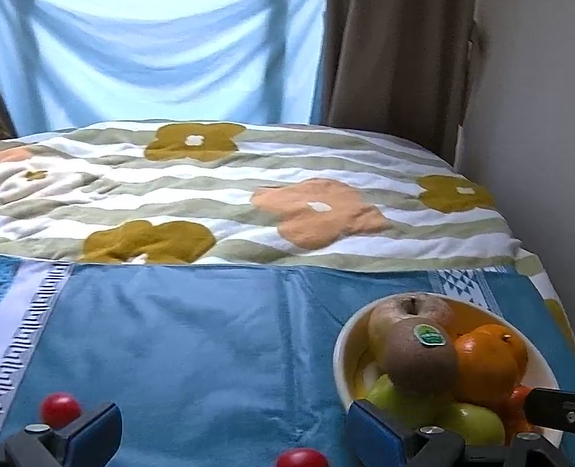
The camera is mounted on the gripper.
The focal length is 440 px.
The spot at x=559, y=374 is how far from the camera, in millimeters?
361 millimeters
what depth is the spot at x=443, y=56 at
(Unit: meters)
1.424 meters
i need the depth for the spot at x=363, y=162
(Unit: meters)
1.203 meters
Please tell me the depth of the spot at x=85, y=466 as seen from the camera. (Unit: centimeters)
10.0 centimeters
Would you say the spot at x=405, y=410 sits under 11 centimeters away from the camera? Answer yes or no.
No
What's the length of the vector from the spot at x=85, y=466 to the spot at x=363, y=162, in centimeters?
116.4 centimeters
